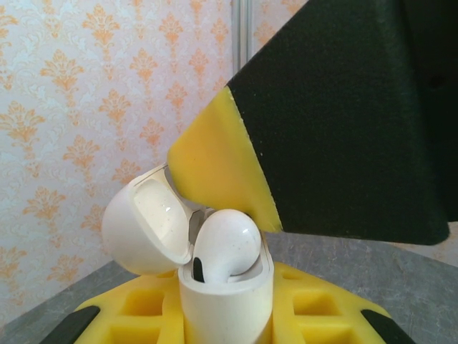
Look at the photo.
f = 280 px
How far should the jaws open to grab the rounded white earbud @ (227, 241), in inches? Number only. 0.6
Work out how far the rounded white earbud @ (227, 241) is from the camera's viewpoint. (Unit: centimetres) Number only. 6.0
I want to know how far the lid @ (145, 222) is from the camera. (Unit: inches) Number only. 2.5
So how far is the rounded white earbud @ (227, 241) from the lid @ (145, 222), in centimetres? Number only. 1.9
